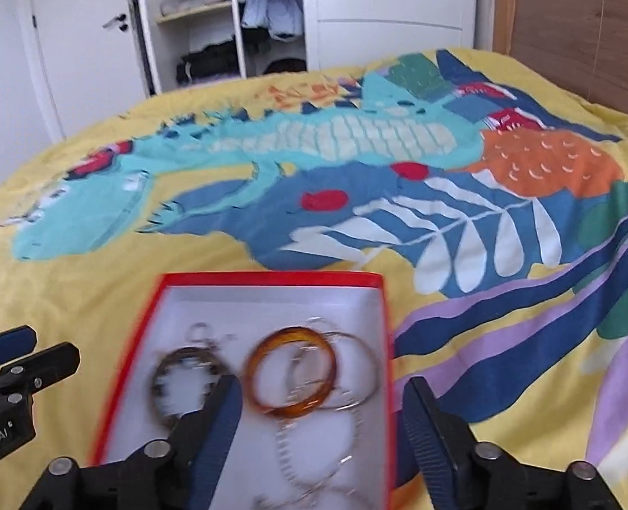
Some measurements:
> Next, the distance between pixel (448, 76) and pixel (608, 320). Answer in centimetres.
72.4 centimetres
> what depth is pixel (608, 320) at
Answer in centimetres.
24.0 centimetres
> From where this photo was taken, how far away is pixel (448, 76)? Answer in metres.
0.747 metres
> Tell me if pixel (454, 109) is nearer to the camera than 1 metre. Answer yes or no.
yes
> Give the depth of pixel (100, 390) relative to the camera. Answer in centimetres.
25.0 centimetres
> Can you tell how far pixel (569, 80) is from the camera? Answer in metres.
0.718 metres
